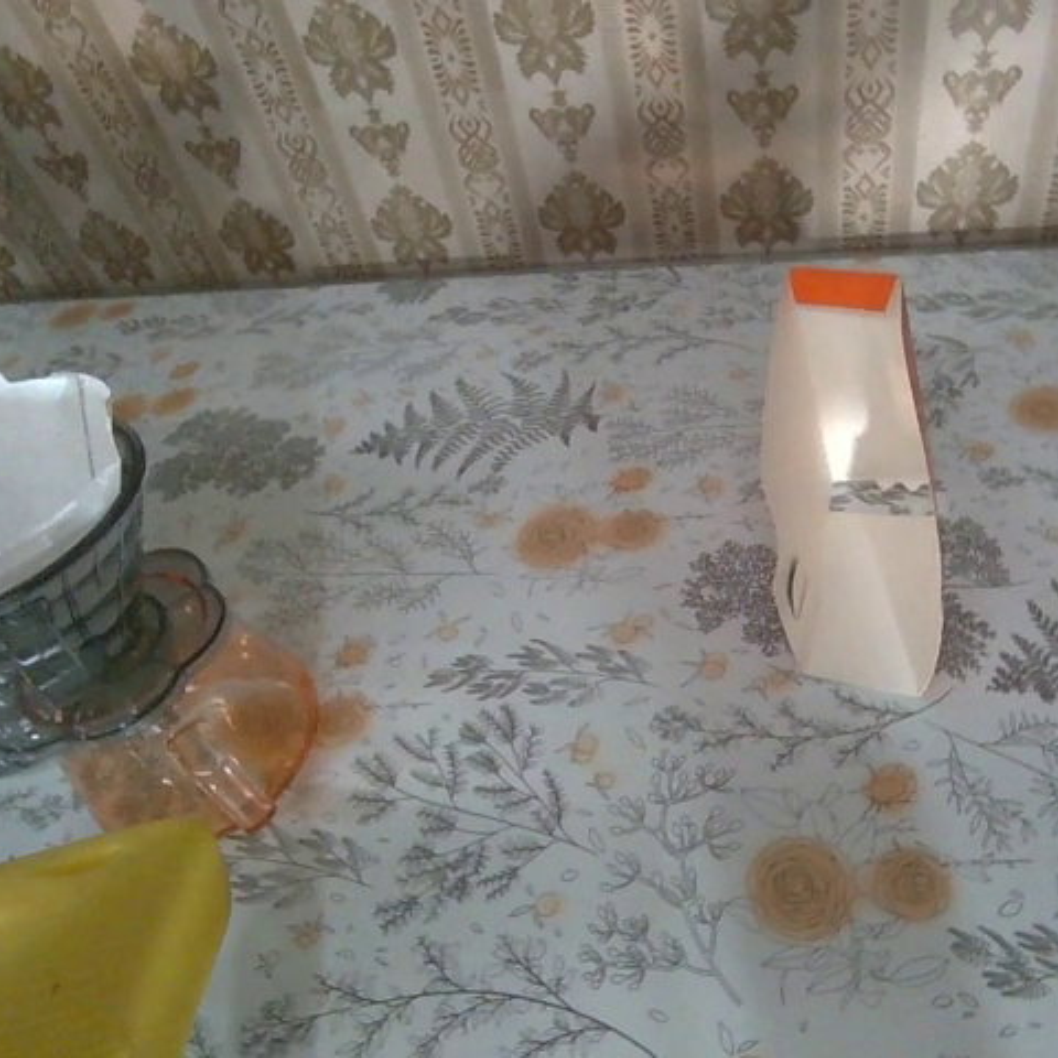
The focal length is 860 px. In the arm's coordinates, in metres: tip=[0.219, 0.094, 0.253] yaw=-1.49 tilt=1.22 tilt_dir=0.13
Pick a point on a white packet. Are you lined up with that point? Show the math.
White packet: at (851, 508)
Where the gripper would land if lowered vertically: below the picture
Offset right in the picture ~ 0.059 m
Offset up in the picture ~ 0.191 m
Picture right, in the arm's axes = (cos(yaw), sin(yaw)) = (cos(-1.49), sin(-1.49)) = (0.081, -0.997)
Picture up, in the arm's axes = (-sin(yaw), cos(yaw)) = (0.997, 0.081)
Move = offset right * picture right + offset up * picture up = 0.059 * (0.081, -0.997) + 0.191 * (0.997, 0.081) = (0.195, -0.043) m
New position = tip + move = (0.219, 0.094) + (0.195, -0.043) = (0.414, 0.051) m
Distance to move = sqrt(0.195**2 + (-0.043)**2) = 0.200 m
Lined up (within 0.02 m)? 0.200 >= 0.02, so no
